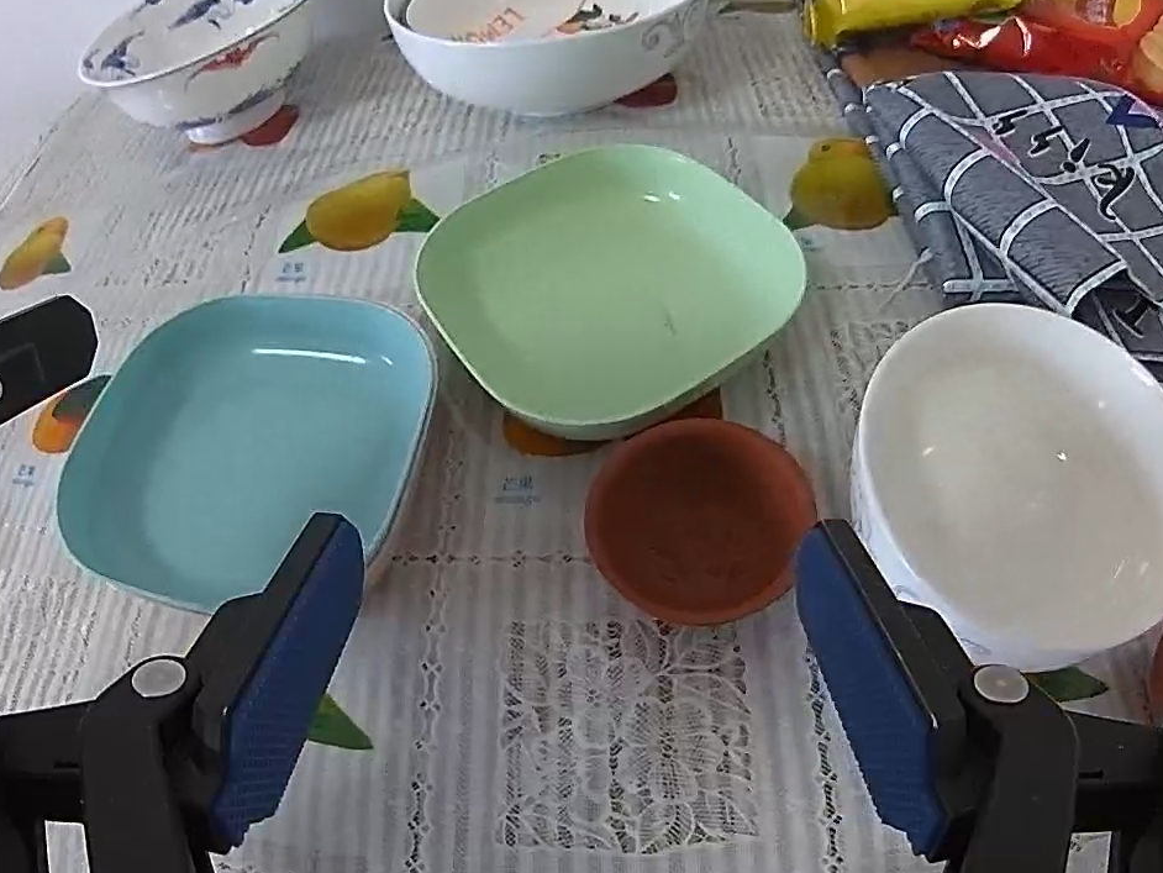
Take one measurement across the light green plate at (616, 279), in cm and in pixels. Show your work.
True size ≈ 14.3 cm
Edges: (468, 368), (750, 198)
Size in pixels = √((750 - 468)² + (368 - 198)²) = 329 px
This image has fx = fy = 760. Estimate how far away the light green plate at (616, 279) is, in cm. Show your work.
Distance = focal length × true size / size in pixels = 760 × 14.3 / 329 = 33.0 cm
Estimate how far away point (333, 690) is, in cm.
22.7
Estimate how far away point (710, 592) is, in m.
0.225
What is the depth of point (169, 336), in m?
0.300
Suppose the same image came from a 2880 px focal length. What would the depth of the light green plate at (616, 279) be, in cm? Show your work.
Distance = focal length × true size / size in pixels = 2880 × 14.3 / 329 = 125.2 cm
